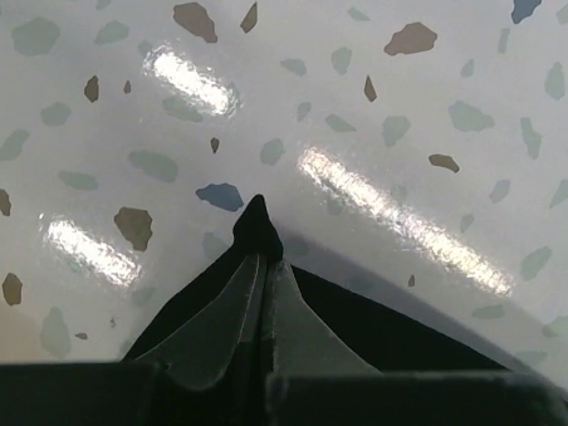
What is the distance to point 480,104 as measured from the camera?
20.6 cm

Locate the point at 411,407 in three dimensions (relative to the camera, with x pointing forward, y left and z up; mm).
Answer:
(33, -8, -13)

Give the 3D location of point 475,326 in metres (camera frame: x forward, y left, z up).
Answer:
(0.221, -0.087, -0.051)

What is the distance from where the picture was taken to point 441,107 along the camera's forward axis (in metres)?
0.206

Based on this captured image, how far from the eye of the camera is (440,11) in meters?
0.200

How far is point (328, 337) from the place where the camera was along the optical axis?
89 millimetres

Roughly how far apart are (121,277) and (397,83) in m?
0.143

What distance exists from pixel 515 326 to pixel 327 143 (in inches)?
4.71

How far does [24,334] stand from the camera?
0.213 meters

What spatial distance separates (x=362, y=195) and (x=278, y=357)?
139 millimetres

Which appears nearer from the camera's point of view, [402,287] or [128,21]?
[128,21]

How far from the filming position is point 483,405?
3.3 cm

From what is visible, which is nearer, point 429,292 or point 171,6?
point 171,6

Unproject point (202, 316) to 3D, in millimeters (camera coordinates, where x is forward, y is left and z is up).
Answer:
(100, 16, -20)

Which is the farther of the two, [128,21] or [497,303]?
[497,303]

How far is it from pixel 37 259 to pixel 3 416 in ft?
0.642

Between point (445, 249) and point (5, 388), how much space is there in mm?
203

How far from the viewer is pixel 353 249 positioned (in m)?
0.214

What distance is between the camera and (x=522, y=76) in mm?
205

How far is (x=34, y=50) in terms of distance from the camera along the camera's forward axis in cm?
19.6

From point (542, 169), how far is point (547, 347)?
82mm
